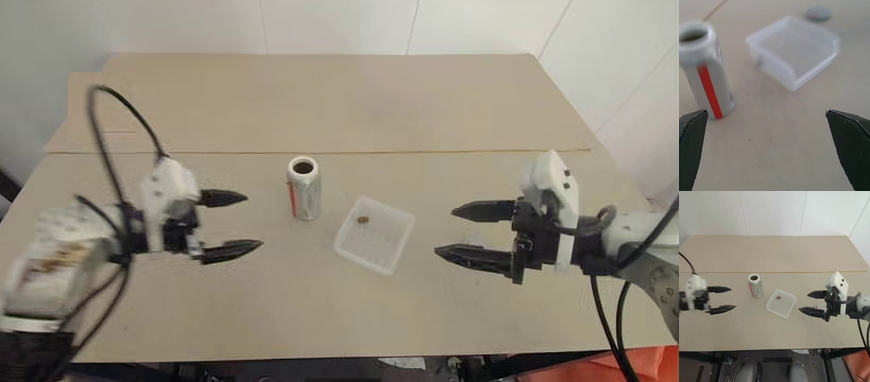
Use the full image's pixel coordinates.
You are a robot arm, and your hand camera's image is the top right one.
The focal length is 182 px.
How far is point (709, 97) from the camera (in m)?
0.195
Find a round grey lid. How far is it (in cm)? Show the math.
Position in the image: (818, 13)
Opposite edges: (806, 12), (831, 16)
Size in the image = sqrt((831 - 806)^2 + (16 - 12)^2) = 25 px
Real size ≈ 4.9 cm
Depth = focal length * real size / size in the image = 182 * 4.9 / 25 = 35.7 cm
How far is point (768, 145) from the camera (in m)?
0.197
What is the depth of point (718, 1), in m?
0.420
